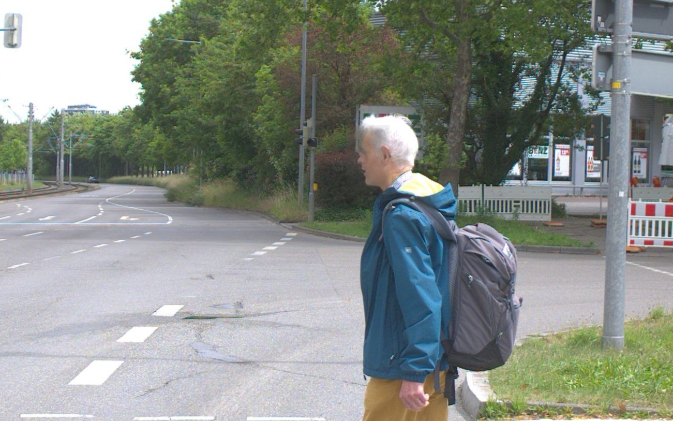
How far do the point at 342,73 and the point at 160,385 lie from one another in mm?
46695

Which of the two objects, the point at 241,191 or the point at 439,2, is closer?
the point at 439,2

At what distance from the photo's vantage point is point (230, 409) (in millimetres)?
11746

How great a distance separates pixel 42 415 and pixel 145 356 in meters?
3.49

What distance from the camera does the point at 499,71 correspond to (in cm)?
5302

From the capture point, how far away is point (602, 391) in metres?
11.7

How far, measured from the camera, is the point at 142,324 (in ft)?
57.5

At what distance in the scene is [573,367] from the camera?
1291 cm

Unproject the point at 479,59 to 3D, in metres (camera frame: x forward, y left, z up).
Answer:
(46.79, -3.76, 3.93)

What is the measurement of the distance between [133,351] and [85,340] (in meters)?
0.98

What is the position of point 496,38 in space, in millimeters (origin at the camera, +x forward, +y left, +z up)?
(54773, -4948, 5264)

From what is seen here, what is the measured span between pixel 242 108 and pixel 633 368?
195ft

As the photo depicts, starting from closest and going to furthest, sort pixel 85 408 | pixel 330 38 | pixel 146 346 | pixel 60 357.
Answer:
pixel 85 408 → pixel 60 357 → pixel 146 346 → pixel 330 38

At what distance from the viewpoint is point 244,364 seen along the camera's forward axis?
1437 cm

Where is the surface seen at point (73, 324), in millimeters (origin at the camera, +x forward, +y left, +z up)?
(17511, 2610, -1123)

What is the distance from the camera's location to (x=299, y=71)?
197 ft

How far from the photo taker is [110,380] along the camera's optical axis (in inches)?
511

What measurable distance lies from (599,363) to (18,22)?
137 feet

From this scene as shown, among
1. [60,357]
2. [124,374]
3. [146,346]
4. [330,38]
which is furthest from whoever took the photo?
[330,38]

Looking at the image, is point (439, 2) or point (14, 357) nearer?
point (14, 357)

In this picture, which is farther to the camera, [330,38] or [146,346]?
[330,38]

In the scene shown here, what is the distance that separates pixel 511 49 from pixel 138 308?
107ft

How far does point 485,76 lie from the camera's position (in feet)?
153
